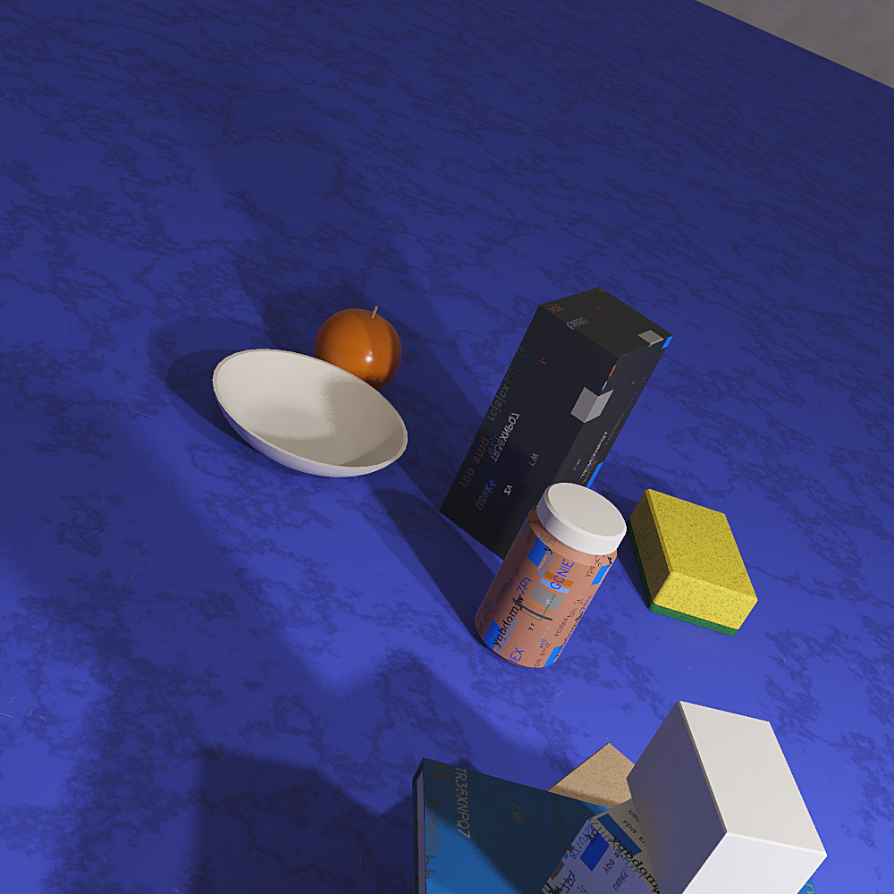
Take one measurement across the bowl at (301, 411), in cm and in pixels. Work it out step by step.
Actual size ~ 14.5 cm
Edge pixels: (212, 376), (403, 452)
Size in pixels = sqrt((403 - 212)**2 + (452 - 376)**2) = 206 px
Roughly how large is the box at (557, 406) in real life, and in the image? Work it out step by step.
Actual size ~ 19.8 cm
Edge pixels: (482, 544), (617, 299)
Size in pixels = sqrt((617 - 482)**2 + (544 - 299)**2) = 280 px
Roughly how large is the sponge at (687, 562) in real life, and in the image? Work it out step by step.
Actual size ~ 9.7 cm
Edge pixels: (630, 543), (750, 583)
Size in pixels = sqrt((750 - 630)**2 + (583 - 543)**2) = 126 px
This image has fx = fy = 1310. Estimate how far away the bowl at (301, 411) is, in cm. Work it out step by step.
Distance from the camera = focal length * actual size / size in pixels = 1310 * 14.5 / 206 = 92.2 cm
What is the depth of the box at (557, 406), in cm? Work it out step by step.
Distance from the camera = focal length * actual size / size in pixels = 1310 * 19.8 / 280 = 92.6 cm
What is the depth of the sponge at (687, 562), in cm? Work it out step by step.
Distance from the camera = focal length * actual size / size in pixels = 1310 * 9.7 / 126 = 100.8 cm
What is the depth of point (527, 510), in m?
0.908
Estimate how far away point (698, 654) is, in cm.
92.8
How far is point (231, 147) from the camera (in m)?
1.380
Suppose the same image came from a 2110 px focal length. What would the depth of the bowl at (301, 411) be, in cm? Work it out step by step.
Distance from the camera = focal length * actual size / size in pixels = 2110 * 14.5 / 206 = 148.5 cm
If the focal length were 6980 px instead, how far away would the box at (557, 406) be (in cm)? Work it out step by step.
Distance from the camera = focal length * actual size / size in pixels = 6980 * 19.8 / 280 = 493.6 cm
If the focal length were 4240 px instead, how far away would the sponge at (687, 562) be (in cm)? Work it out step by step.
Distance from the camera = focal length * actual size / size in pixels = 4240 * 9.7 / 126 = 326.4 cm
